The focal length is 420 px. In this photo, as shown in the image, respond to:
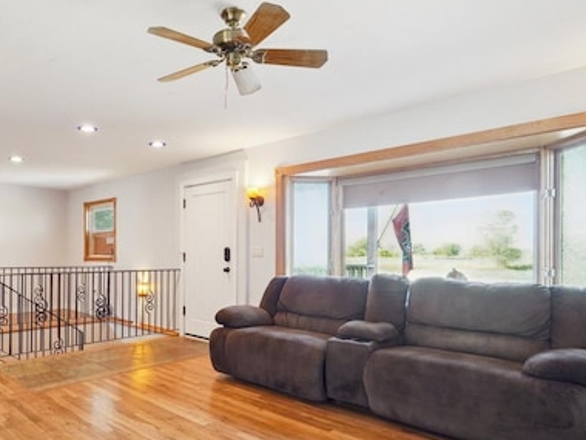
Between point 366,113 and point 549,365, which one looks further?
point 366,113

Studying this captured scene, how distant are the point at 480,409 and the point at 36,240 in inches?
305

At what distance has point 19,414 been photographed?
8.34ft

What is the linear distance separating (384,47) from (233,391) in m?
2.74

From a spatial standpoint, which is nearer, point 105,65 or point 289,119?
point 105,65

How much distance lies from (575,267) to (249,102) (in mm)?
2819

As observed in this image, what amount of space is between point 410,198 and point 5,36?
3.89 metres

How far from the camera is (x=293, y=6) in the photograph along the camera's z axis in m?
2.26

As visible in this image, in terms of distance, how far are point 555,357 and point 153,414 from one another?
8.16 ft

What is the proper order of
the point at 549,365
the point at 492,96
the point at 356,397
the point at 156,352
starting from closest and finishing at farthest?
the point at 549,365
the point at 356,397
the point at 492,96
the point at 156,352

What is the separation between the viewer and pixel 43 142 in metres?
4.36

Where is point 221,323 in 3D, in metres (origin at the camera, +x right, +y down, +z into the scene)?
(-0.69, 0.97, 3.79)

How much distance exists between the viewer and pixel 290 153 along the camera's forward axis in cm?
474

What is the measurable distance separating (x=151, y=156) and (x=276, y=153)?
5.59 ft

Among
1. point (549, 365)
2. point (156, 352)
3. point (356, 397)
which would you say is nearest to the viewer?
point (549, 365)

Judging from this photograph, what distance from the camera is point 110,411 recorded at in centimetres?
273

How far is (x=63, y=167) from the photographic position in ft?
18.7

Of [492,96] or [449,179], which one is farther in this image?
[449,179]

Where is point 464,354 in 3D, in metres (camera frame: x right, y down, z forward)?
(1.14, 0.94, 3.08)

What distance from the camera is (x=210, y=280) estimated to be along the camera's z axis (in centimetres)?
526

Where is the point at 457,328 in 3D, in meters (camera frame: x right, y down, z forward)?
(1.16, 0.81, 3.32)

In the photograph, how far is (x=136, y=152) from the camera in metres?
4.99

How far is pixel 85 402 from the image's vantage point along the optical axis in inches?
113
